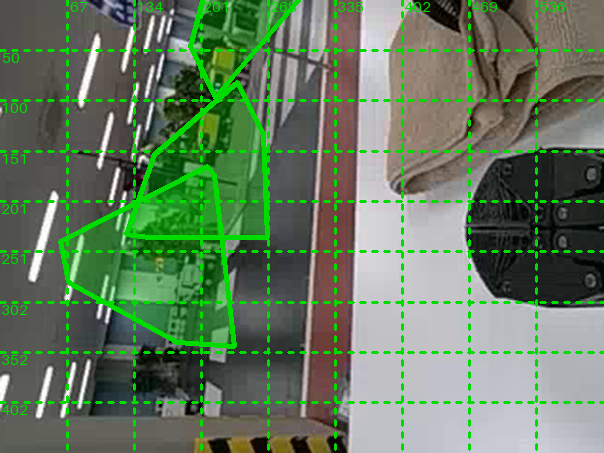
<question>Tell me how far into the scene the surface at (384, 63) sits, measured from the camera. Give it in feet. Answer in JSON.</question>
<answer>{"value_ft": 1.8}</answer>
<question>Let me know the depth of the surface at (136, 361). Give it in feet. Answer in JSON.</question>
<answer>{"value_ft": 46.0}</answer>
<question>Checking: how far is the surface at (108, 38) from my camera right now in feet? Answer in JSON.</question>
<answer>{"value_ft": 25.1}</answer>
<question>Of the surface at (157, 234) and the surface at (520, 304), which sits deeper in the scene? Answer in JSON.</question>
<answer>{"value": "surface at (157, 234)"}</answer>
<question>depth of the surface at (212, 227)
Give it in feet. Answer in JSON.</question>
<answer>{"value_ft": 30.0}</answer>
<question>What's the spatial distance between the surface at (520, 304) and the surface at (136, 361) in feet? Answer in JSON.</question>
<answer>{"value_ft": 50.9}</answer>
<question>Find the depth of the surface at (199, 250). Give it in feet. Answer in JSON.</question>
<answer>{"value_ft": 31.3}</answer>
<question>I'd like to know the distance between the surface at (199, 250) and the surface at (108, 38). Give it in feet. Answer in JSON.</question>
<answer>{"value_ft": 14.9}</answer>
